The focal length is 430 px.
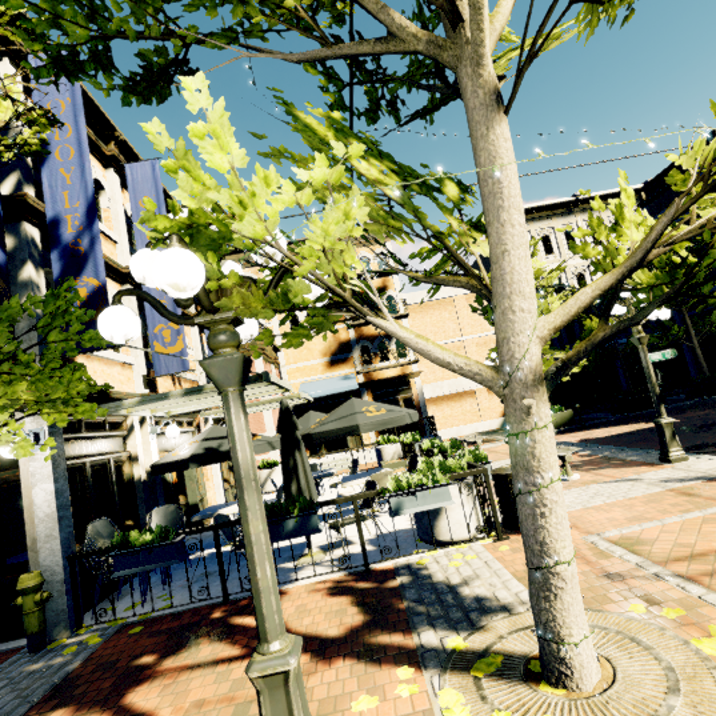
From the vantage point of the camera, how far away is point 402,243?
9.74 ft

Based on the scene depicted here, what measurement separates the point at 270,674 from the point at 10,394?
409cm

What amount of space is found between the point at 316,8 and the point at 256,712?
17.7 feet

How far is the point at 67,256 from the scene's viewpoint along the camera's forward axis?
6.70m

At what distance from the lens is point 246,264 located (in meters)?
24.0

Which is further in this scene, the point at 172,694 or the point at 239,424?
the point at 172,694

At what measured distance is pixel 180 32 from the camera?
3176 millimetres

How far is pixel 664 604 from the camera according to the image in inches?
143

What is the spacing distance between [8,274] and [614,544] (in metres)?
8.89

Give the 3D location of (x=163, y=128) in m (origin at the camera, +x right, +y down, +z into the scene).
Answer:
(-0.88, -1.04, 1.98)

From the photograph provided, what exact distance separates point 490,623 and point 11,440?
5.30 meters

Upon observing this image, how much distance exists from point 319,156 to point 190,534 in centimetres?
560

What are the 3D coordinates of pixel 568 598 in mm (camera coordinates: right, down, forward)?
(1417, 1615, 2805)

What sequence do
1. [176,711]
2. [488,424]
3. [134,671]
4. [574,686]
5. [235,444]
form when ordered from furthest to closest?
[488,424], [134,671], [176,711], [574,686], [235,444]

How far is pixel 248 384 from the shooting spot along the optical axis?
749cm

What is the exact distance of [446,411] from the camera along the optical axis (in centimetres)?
2541

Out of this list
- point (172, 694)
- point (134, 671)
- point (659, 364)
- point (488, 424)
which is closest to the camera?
point (172, 694)

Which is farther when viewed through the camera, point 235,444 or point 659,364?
point 659,364

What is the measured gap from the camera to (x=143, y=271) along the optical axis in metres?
2.71

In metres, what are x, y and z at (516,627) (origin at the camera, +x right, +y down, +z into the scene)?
(1.40, 2.38, 3.69)

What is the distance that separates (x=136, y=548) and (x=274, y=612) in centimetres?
416

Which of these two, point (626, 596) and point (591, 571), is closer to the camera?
point (626, 596)

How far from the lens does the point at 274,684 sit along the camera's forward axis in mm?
2351
